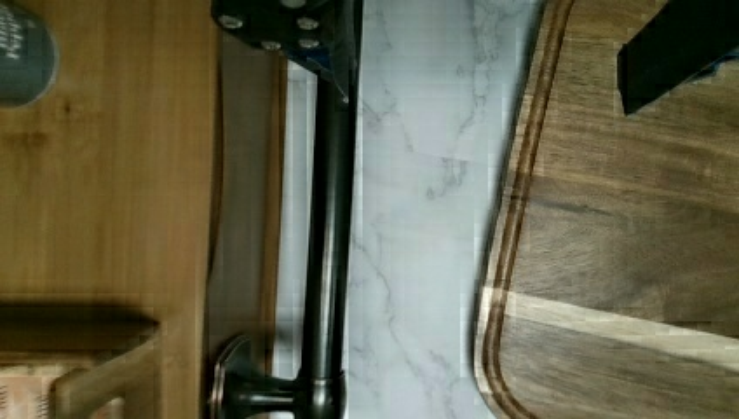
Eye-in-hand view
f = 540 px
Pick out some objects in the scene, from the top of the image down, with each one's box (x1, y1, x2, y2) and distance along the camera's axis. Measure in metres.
wooden cutting board: [474, 0, 739, 419]; 0.324 m
gray can: [0, 0, 58, 106]; 0.211 m
wooden box: [0, 306, 160, 419]; 0.182 m

